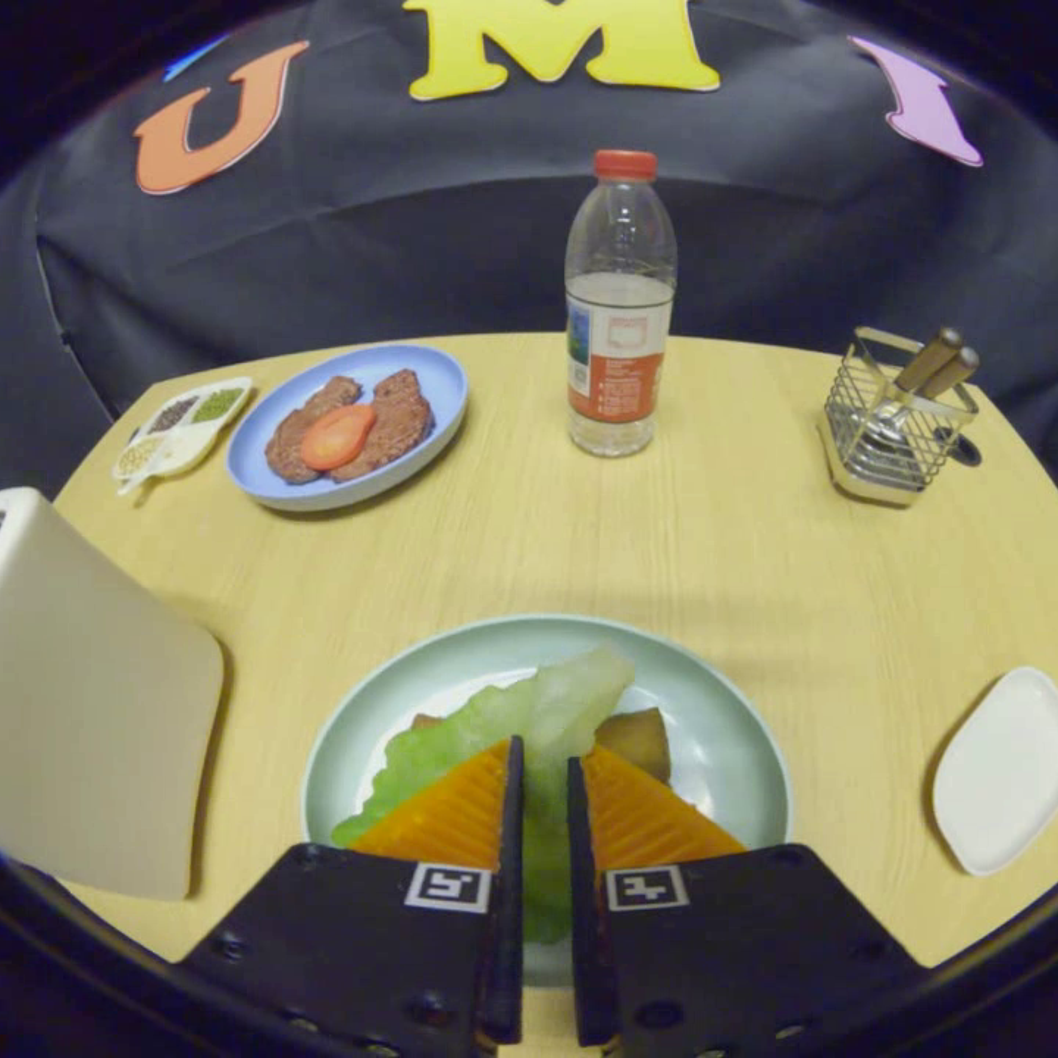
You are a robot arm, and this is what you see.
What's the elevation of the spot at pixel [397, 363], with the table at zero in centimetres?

2.6 centimetres

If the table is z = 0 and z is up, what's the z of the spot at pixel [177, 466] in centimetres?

2.3 centimetres

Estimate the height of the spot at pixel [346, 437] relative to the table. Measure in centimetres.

3.0 centimetres

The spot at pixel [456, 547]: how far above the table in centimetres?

0.0 centimetres

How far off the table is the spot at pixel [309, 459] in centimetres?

2.5 centimetres

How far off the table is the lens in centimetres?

22.3 centimetres

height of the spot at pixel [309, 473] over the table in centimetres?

1.7 centimetres

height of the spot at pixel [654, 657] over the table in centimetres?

2.6 centimetres

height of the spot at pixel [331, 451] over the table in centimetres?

2.7 centimetres

